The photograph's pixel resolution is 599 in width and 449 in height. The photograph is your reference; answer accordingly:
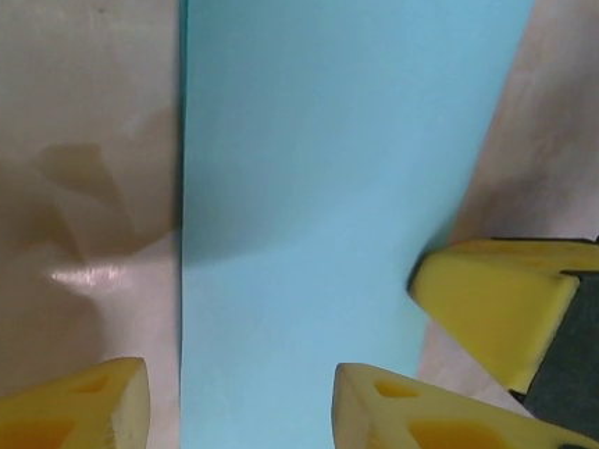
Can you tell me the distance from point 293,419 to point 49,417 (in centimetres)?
9.6

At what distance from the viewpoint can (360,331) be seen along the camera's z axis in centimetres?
16.2

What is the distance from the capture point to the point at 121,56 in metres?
0.07

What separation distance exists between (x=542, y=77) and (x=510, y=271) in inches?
2.60

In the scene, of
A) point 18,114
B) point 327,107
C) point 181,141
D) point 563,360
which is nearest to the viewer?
point 18,114

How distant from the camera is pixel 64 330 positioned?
0.287ft

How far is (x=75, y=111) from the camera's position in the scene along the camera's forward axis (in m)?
0.07

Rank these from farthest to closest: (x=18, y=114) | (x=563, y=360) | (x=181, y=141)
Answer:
(x=563, y=360)
(x=181, y=141)
(x=18, y=114)

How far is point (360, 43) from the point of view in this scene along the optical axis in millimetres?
108

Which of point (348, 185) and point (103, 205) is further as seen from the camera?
point (348, 185)

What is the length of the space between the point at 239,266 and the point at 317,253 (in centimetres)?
2.4

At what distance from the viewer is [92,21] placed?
2.71 inches

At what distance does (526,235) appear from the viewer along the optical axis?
0.744 ft

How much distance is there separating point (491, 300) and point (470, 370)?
0.11 m

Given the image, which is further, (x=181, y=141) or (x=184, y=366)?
(x=184, y=366)

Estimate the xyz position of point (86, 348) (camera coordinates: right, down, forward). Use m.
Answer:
(-0.037, 0.021, 0.093)

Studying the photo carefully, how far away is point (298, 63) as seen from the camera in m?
0.10

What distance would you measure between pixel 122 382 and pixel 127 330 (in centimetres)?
1.9

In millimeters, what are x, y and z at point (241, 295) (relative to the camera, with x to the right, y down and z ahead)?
(-13, 15, 116)

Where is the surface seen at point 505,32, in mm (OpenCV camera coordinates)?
(54, -51, 147)

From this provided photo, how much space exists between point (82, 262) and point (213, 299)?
33 millimetres

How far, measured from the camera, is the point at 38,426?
7.0cm
